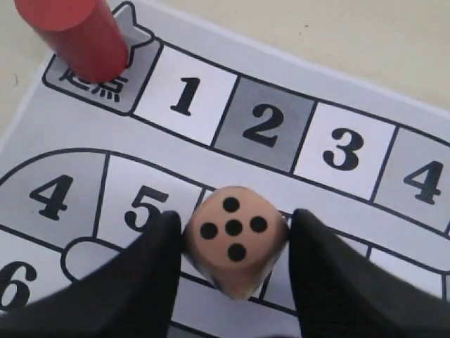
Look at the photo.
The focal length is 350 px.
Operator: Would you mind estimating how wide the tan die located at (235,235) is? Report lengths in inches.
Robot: It's about 1.2 inches across.
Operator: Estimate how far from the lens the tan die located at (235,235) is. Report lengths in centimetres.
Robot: Approximately 10.5 centimetres.
